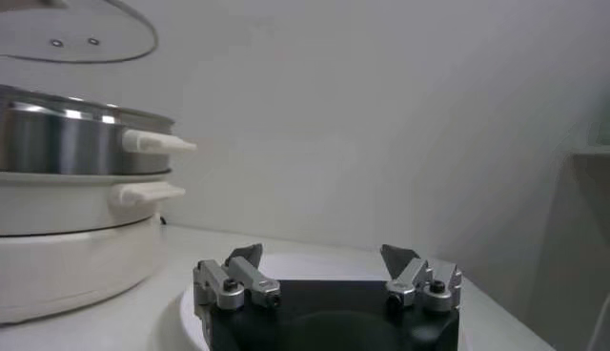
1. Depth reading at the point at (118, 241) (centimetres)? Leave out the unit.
35.8
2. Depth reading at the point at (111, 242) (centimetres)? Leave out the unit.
35.0
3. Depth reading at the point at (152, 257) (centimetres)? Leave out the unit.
43.2
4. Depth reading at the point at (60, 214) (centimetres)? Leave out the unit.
30.5
